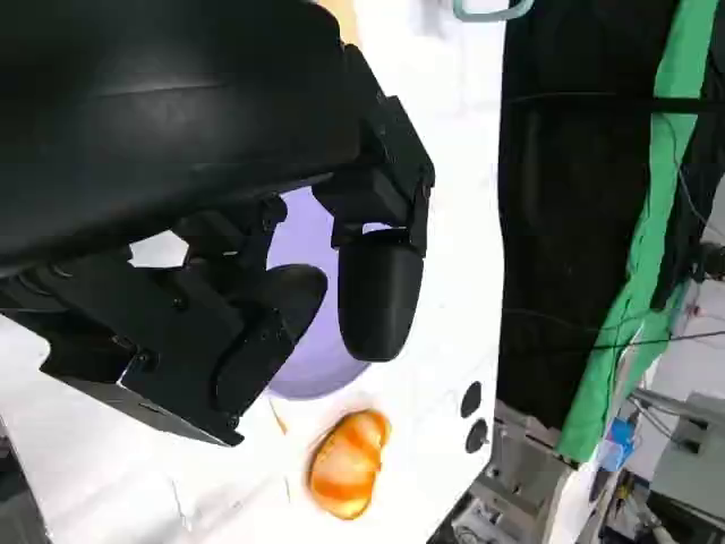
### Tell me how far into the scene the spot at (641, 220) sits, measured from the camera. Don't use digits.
seventy-nine centimetres

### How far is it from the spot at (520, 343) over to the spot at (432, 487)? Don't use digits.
forty-seven centimetres

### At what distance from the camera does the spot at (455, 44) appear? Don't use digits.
forty-three centimetres

